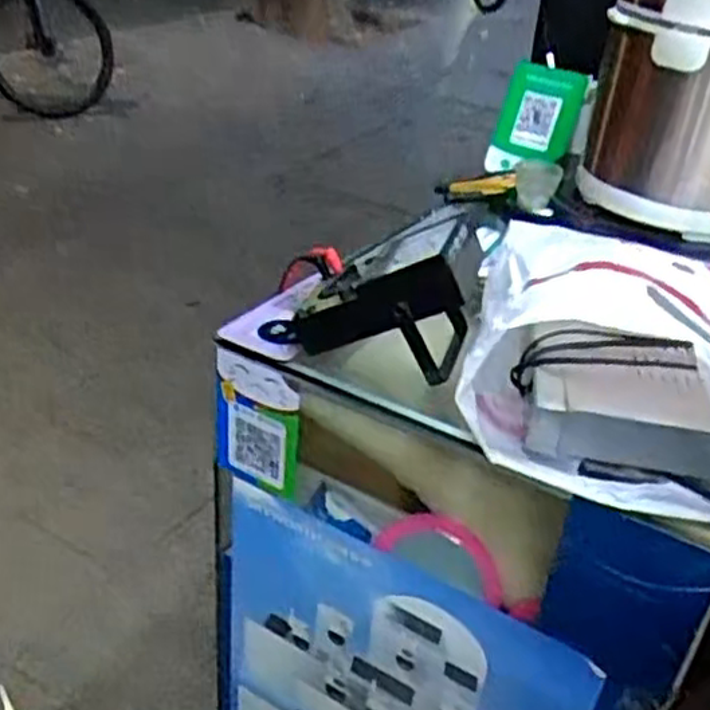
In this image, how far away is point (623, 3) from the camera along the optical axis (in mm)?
993

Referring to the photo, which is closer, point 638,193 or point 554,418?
point 554,418

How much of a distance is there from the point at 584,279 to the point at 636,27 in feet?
1.632

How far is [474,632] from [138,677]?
3.070 ft

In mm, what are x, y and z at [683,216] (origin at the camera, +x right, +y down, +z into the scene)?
(384, -159, 1026)

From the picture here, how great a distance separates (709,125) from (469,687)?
670 mm

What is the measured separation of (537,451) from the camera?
2.260 feet

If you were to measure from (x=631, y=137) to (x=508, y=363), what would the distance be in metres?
0.413

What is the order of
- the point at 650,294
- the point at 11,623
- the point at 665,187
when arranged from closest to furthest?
the point at 650,294 → the point at 665,187 → the point at 11,623

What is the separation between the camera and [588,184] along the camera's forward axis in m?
1.069

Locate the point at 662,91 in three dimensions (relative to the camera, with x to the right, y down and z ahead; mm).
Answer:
(341, -290, 988)

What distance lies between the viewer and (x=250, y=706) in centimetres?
108.0

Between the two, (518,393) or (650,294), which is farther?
(518,393)

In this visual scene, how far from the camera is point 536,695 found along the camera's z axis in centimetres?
79.5

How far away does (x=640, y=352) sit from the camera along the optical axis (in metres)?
0.723

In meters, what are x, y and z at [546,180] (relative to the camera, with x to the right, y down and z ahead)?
(0.234, -0.211, 1.074)

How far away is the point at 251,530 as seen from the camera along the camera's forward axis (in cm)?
94.0

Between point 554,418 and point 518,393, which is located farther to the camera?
point 518,393

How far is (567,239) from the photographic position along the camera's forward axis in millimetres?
788

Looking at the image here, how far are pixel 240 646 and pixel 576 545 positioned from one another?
1.700 feet

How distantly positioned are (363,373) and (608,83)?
45.0cm

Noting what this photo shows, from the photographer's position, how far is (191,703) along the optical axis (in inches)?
59.08

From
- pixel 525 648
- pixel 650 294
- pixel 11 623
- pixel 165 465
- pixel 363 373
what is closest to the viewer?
pixel 650 294
